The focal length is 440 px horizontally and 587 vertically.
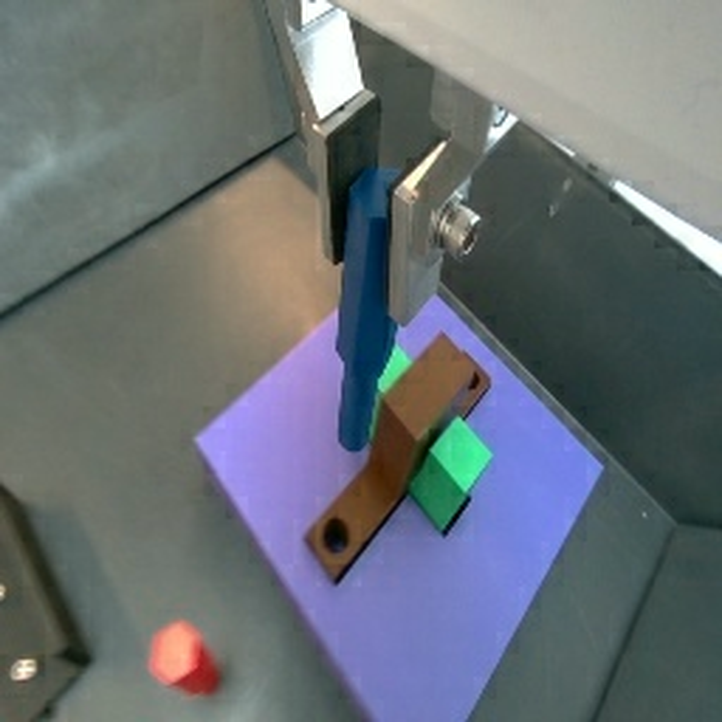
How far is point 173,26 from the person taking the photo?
0.493 metres

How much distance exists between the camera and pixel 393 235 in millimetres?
124

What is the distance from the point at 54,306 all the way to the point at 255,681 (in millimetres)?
333

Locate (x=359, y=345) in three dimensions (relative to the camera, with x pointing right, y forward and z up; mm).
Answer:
(2, 168, 4)

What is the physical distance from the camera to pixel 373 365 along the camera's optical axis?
0.576 ft

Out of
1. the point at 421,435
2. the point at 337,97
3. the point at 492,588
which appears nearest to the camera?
the point at 337,97

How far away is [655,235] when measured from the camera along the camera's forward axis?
352mm

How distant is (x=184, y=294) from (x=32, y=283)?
143 mm

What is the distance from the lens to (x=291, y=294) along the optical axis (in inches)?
18.44

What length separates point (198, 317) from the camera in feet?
1.457

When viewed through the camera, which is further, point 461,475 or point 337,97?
point 461,475

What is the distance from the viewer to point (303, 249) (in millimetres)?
497

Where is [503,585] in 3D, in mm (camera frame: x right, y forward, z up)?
(105, 306, -118)

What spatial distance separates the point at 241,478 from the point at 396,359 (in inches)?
5.11

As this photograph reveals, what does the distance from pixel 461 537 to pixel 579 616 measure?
127mm

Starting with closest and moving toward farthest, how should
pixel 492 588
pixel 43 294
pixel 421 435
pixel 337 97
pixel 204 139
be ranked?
pixel 337 97
pixel 421 435
pixel 492 588
pixel 43 294
pixel 204 139

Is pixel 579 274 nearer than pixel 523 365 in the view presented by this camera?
Yes

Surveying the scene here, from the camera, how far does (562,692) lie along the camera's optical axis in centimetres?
33.0

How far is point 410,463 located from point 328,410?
94 mm

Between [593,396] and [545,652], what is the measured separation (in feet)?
0.599

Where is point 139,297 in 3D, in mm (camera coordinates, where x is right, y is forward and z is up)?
(-218, 447, 48)

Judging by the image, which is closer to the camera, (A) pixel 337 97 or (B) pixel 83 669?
(A) pixel 337 97

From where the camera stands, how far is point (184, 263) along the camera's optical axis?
473 millimetres
